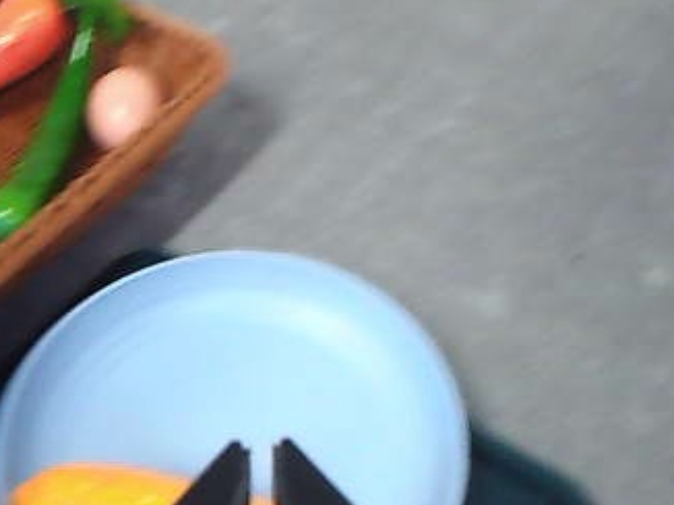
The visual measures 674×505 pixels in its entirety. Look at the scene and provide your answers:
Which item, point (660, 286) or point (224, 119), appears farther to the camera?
point (224, 119)

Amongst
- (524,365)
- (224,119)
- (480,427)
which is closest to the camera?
(480,427)

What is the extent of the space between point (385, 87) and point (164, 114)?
6.99 inches

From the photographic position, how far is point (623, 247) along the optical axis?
1.716 ft

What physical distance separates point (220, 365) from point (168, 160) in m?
0.160

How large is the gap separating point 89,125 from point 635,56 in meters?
0.364

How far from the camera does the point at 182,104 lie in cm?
49.4

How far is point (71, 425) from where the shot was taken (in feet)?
1.363

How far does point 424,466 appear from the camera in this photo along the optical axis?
0.408 meters

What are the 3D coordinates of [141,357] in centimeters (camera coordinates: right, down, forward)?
(-9.4, 5.0, 44.3)

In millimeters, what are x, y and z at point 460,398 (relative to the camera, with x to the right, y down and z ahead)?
(58, 69, 451)

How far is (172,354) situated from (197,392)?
0.024 m

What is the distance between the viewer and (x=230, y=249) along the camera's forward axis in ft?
1.667

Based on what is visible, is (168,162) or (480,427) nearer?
(480,427)

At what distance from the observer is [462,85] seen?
0.614 m

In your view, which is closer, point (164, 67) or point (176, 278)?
point (176, 278)

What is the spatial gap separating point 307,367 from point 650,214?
0.736 feet

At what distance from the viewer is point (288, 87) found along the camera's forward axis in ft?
1.988

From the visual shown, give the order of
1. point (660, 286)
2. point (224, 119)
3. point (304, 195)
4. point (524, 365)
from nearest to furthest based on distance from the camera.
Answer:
point (524, 365) → point (660, 286) → point (304, 195) → point (224, 119)

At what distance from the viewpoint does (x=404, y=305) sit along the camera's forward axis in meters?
0.489

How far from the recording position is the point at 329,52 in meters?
0.634

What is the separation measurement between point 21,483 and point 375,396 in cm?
16.2

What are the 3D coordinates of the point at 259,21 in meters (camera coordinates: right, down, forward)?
(-0.055, -0.163, 0.656)
